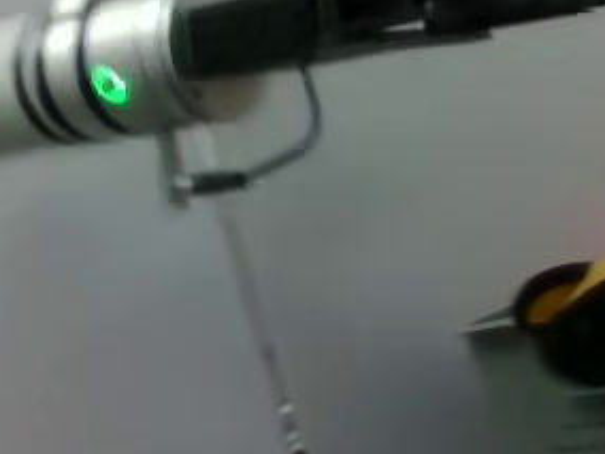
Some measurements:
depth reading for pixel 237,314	73.5 centimeters.
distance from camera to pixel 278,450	74.1 centimeters.
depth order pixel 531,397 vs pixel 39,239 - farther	Pixel 39,239.
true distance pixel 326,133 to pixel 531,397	22.5 centimeters.
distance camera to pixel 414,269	75.5 centimeters.
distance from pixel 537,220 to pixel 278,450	20.2 centimeters.
